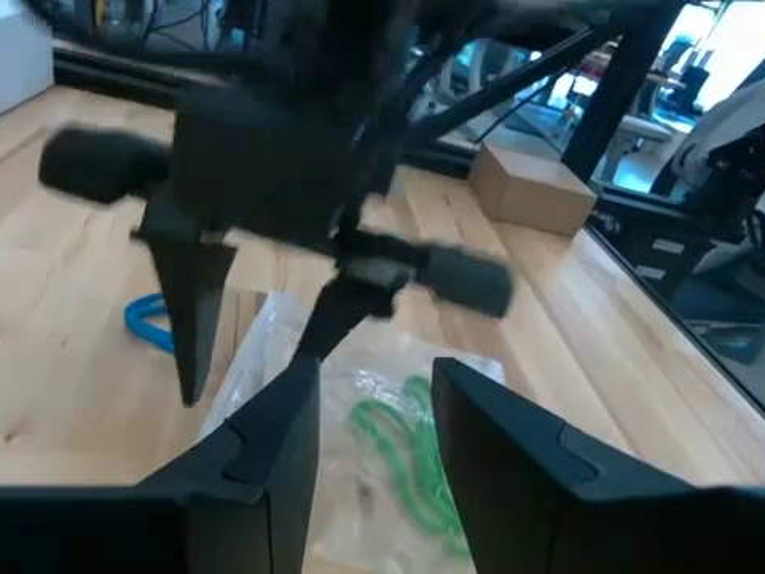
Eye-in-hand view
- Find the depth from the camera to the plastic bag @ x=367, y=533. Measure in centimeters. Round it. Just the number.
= 22
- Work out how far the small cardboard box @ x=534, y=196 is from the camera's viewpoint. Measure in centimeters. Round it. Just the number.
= 55
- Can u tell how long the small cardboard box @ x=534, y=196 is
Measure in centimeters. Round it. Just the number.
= 14
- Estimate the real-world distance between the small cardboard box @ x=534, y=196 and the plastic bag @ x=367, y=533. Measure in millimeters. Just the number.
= 438
